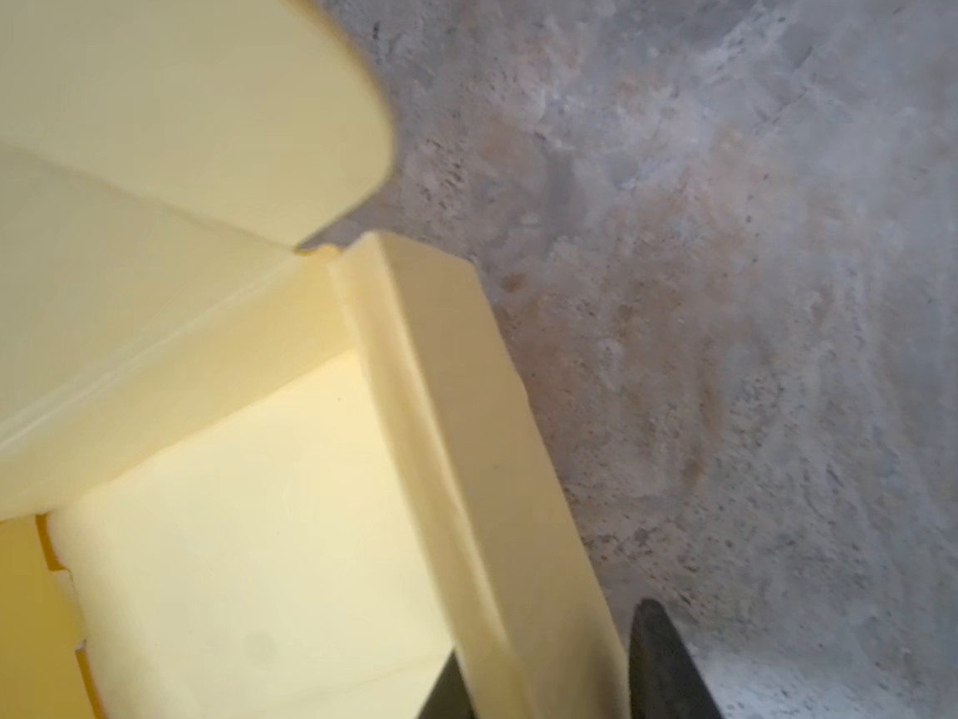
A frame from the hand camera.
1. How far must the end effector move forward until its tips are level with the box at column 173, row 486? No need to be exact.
5 cm
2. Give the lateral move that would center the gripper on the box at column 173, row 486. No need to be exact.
Left: 10 cm
